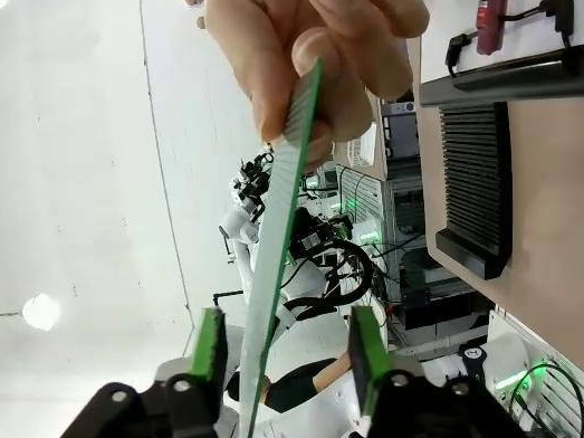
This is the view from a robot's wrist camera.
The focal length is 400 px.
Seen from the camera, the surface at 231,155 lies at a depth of 192.4 in.
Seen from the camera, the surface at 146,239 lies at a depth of 193.2 in.
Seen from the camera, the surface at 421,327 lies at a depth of 94.2 in.
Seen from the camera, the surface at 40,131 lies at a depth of 165.2 in.
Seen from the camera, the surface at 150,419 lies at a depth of 4.1 in.
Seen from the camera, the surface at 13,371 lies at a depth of 158.7 in.
